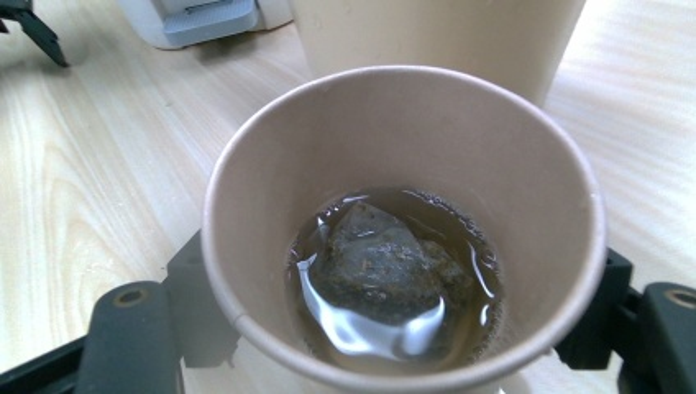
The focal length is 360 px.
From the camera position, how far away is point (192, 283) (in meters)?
0.072

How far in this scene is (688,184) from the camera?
15.1 centimetres

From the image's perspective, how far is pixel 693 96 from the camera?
18.2 centimetres

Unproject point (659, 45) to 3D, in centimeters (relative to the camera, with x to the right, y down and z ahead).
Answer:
(18.5, -9.0, 21.1)

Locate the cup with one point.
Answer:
[394,140]

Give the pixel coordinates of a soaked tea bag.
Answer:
[378,271]

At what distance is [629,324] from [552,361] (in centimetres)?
4.1

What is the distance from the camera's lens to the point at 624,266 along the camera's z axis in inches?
2.61

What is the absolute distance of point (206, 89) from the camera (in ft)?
0.817

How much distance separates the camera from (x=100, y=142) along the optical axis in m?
0.229

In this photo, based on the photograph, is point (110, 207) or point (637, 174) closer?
point (637, 174)

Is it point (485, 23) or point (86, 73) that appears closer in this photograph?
point (485, 23)

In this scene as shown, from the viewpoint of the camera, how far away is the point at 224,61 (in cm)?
27.1

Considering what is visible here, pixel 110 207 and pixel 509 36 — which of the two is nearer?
pixel 509 36

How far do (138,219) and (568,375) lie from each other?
0.192m

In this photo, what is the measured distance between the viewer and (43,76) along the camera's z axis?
29.9 centimetres

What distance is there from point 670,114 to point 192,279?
0.227m

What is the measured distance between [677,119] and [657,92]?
2.1 cm

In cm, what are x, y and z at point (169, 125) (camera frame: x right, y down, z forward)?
(-11.4, -4.6, 22.9)
